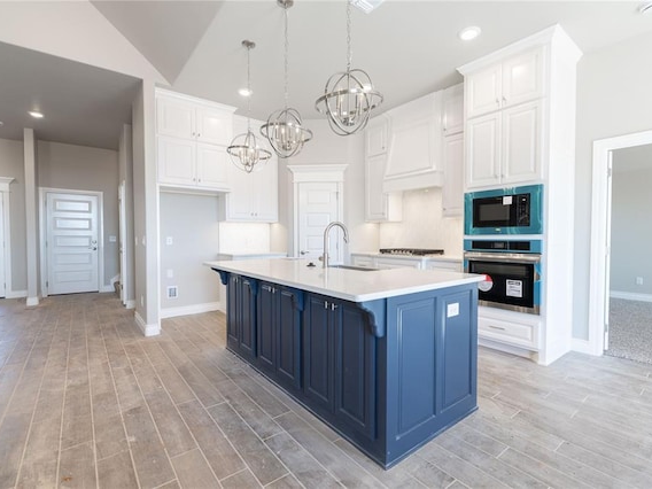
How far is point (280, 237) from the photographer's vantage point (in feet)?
18.7

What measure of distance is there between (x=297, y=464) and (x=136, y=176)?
14.2 ft

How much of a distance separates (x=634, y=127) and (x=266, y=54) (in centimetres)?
364

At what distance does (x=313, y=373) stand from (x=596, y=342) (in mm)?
2945

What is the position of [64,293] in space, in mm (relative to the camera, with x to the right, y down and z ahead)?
(-5395, 1010, 6973)

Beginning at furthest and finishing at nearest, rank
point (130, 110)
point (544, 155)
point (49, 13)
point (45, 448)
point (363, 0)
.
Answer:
point (130, 110) > point (49, 13) > point (544, 155) > point (363, 0) > point (45, 448)

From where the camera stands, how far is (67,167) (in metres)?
6.96

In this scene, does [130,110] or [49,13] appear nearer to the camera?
[49,13]

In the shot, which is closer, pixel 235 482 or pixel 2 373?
pixel 235 482

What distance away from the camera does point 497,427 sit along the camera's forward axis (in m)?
2.04

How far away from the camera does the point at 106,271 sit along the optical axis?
737 centimetres

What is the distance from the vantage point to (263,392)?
2.60 m

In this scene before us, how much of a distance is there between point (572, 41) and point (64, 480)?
4.97 metres

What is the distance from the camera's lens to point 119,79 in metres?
4.08

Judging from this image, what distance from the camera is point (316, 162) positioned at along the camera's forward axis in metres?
5.36

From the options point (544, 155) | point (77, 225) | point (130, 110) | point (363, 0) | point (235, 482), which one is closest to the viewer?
point (235, 482)

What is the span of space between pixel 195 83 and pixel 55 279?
18.1 feet

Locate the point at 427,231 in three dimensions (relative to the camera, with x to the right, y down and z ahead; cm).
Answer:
(153, -20, 488)

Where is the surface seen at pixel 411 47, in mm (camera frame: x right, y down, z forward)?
(858, -1966, 3251)

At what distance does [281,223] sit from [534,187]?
3790 millimetres

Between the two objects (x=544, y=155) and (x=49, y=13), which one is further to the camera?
(x=49, y=13)

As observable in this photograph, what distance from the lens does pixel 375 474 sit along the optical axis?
166cm

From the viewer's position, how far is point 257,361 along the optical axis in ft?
9.71
